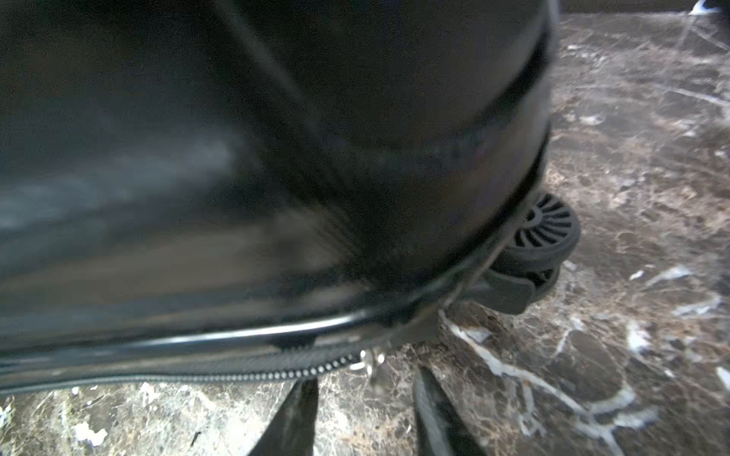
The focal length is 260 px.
- For this image, determine the depth of the surface at (601, 335).
- About 0.135 meters
- Which is the more distant of the surface at (632, 176) and the surface at (559, 213)?
- The surface at (632, 176)
- How far is the surface at (563, 336) from me, looking through this camera?
- About 0.139 meters
- Between the surface at (361, 394) and the surface at (593, 88), how much farther out is the latter?
- About 0.083 meters
- For this image, is the surface at (656, 64) less than 0.4 meters away from the camera?
- Yes
- What's the as-the-crow-flies distance from the surface at (593, 88) to the surface at (563, 336)?
- About 0.220 meters
